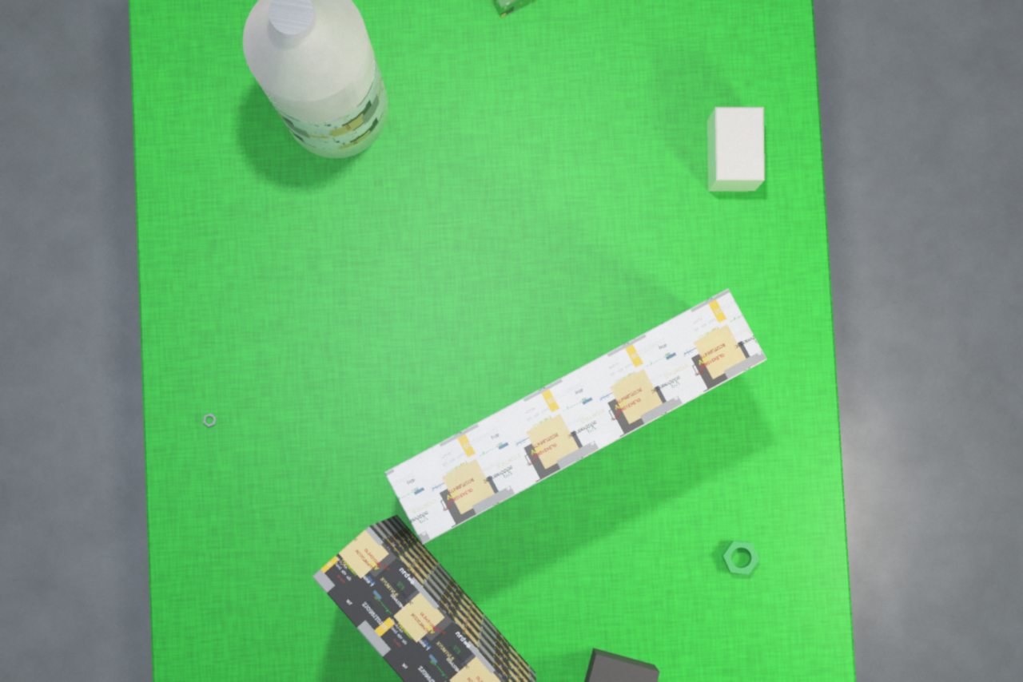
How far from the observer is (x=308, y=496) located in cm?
147.3

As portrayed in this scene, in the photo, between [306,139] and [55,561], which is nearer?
[306,139]

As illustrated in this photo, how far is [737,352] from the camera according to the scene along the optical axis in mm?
1282

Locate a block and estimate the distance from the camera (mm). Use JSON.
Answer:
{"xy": [735, 148], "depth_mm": 1434}

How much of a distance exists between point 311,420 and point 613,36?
41.1 centimetres

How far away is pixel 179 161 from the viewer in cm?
149.3

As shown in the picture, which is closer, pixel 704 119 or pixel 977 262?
pixel 704 119

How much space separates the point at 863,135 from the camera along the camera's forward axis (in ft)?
7.742

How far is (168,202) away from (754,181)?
1.599 feet

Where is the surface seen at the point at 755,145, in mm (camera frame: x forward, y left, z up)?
(1434, -197, 157)

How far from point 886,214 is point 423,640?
4.435 feet

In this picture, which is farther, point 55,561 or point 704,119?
point 55,561

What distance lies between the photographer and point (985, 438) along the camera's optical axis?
2.331 m

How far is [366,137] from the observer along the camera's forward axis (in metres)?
1.456

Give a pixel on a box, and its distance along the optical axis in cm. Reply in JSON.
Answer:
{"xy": [575, 416], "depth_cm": 127.9}

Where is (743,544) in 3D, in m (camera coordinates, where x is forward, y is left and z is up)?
(1.457, -0.190, -0.167)

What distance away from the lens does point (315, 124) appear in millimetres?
1344

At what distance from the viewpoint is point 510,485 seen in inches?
50.21

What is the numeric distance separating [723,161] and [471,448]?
0.336m
